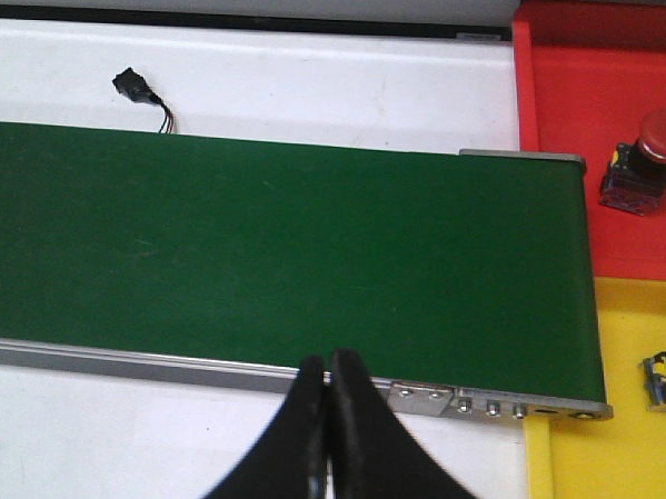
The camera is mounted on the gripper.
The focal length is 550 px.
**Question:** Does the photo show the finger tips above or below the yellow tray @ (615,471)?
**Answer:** Above.

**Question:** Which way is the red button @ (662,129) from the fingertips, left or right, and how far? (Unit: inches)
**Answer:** Right 8.0 inches.

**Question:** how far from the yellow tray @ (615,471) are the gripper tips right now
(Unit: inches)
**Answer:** Approximately 11.3 inches.

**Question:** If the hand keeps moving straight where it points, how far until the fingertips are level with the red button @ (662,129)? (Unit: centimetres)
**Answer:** Approximately 25.1 centimetres.

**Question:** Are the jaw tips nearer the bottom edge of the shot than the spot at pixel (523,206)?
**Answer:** Yes.

